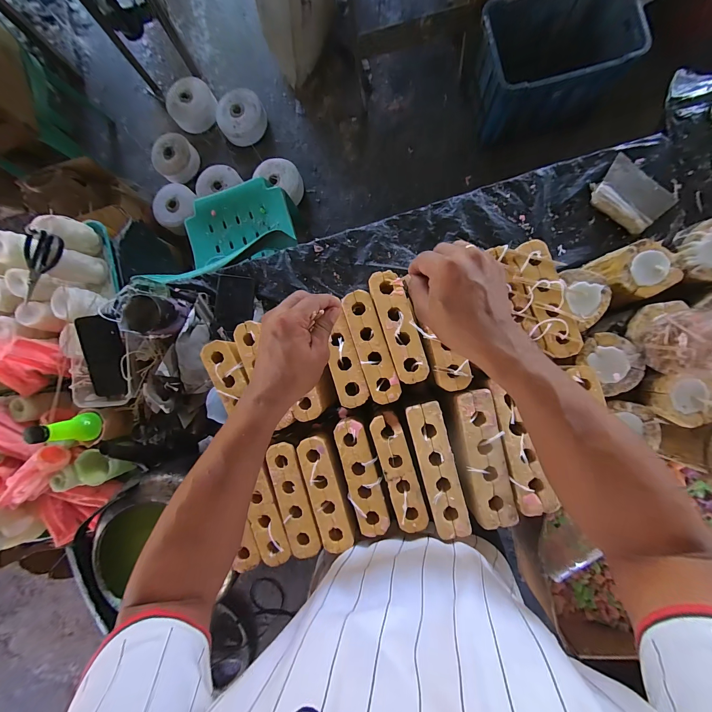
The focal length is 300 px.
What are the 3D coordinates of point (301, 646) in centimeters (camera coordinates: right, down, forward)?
(-4.4, 23.5, 24.6)

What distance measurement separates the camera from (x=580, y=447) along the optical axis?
26.7 centimetres

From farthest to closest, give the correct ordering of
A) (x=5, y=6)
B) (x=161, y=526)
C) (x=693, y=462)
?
(x=5, y=6) → (x=693, y=462) → (x=161, y=526)

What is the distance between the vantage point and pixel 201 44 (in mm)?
1476

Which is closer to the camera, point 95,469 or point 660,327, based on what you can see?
point 660,327

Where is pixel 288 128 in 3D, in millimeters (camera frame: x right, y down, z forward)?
(-309, -1041, 1389)

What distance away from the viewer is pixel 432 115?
4.242 ft

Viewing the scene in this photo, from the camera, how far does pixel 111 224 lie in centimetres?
118.7

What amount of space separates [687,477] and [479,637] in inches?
26.87

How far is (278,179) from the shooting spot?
50.54 inches

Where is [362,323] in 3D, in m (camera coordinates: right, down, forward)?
(0.009, -0.046, 0.426)

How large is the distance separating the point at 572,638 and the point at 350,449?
71.0 cm

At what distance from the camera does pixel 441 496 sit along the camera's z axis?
410 millimetres

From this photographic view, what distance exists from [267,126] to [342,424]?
1.53 metres

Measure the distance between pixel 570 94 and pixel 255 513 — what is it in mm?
1630

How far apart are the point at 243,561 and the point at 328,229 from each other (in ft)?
4.08

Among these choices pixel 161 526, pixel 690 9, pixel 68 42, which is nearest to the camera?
pixel 161 526

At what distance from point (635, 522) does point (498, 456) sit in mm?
162

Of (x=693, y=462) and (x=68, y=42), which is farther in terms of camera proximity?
(x=68, y=42)

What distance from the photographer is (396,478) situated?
416 mm

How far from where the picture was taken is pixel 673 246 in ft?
1.47

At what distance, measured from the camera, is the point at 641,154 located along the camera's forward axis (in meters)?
0.58
